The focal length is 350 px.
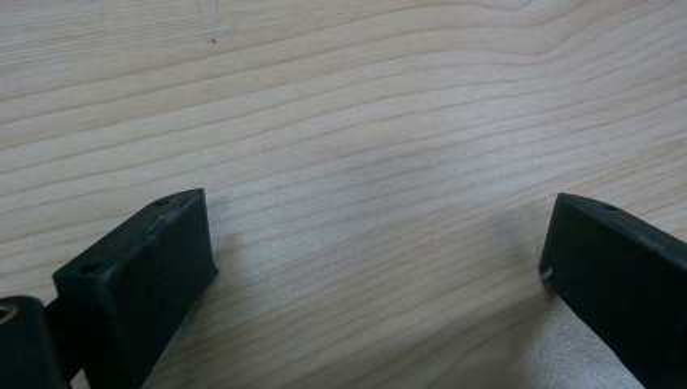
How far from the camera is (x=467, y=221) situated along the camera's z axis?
0.339ft

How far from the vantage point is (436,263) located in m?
0.098

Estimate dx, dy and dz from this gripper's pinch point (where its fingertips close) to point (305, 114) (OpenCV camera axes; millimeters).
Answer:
(-22, -35, 5)

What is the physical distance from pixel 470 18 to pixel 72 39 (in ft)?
0.507

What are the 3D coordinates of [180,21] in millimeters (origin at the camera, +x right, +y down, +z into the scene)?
(-64, -68, 137)

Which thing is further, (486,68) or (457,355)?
(486,68)

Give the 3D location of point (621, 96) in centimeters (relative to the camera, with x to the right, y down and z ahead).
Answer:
(9.9, -3.5, 12.4)

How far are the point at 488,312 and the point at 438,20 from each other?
0.362 ft

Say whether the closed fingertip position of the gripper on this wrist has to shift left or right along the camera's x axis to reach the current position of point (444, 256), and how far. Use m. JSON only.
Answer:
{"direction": "right", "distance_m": 0.019}

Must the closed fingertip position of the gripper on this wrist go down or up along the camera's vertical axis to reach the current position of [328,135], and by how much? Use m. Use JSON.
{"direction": "up", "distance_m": 0.027}

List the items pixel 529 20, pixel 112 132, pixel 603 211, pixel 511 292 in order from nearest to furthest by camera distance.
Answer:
pixel 603 211 < pixel 511 292 < pixel 112 132 < pixel 529 20

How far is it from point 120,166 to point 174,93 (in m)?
0.031

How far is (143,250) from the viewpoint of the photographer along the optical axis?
0.063m

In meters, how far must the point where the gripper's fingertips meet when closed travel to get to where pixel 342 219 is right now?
0.014

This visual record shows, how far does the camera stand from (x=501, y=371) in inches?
3.40

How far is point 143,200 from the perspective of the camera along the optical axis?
10.5 cm

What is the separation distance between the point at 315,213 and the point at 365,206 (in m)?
0.015

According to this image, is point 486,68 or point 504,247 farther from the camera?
point 486,68

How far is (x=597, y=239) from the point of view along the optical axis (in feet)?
0.232

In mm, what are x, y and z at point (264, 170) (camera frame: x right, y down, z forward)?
(-24, -7, 109)

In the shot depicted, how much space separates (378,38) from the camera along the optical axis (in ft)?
0.441

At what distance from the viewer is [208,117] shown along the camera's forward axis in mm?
118

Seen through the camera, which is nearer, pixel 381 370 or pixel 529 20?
pixel 381 370

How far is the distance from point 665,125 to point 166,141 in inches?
6.57

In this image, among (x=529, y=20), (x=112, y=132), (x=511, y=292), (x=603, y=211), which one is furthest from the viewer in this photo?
(x=529, y=20)

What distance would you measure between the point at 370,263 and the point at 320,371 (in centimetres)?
3.0

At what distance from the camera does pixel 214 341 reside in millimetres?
89
